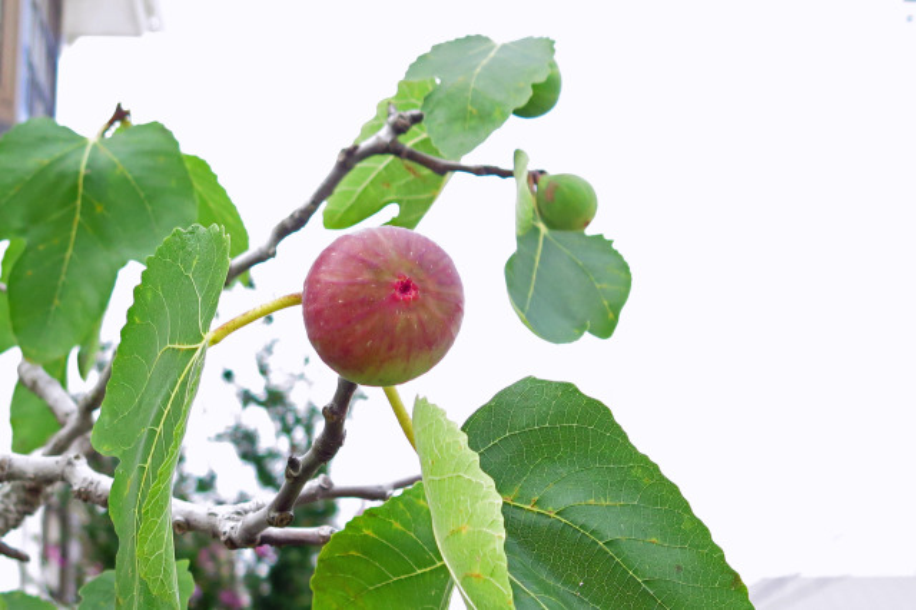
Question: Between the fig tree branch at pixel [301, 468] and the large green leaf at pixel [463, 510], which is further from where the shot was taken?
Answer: The fig tree branch is the farther one.

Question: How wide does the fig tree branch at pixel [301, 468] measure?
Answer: Roughly 9 millimetres.

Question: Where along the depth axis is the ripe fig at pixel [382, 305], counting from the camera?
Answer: The camera is 411 millimetres from the ripe fig at pixel [382, 305].

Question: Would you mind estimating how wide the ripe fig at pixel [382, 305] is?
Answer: About 48 millimetres, judging by the image.

